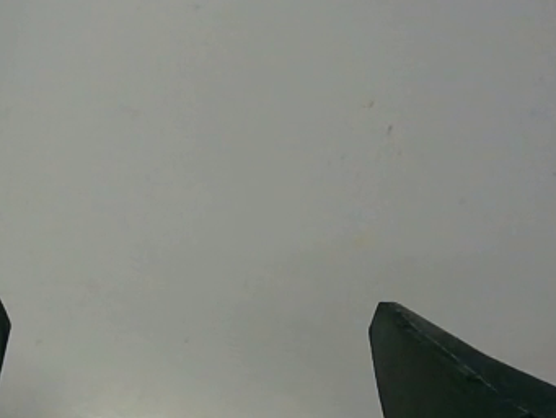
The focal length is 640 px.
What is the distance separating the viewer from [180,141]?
662 millimetres

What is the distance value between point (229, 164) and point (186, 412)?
24.4 cm

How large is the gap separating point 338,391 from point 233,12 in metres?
0.465

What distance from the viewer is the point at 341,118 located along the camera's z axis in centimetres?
63.0

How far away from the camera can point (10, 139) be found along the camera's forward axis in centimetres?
72.7

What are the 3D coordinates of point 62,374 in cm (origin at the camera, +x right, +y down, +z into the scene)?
(-19.0, 14.6, 54.4)

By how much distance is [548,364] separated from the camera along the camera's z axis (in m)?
0.466

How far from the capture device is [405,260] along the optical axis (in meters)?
0.534

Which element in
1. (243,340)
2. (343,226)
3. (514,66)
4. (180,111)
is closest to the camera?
(243,340)

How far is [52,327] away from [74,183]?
0.165 meters

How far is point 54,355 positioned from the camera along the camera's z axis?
1.825 ft

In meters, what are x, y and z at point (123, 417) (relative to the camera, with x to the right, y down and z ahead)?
(-0.127, 0.171, 0.510)

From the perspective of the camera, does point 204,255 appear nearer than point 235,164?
Yes

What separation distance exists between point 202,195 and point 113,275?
0.115m

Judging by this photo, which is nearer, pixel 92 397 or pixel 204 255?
pixel 92 397

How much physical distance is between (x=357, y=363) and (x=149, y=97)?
384 millimetres

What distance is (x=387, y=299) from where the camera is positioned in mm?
519

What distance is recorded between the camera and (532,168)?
1.820ft

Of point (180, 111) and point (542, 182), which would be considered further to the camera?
point (180, 111)

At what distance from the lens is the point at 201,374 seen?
516mm

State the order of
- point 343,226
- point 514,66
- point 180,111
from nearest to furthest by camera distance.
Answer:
point 343,226
point 514,66
point 180,111

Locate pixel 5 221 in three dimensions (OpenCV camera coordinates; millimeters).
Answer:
(-291, 13, 658)

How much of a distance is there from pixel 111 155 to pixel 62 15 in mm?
279
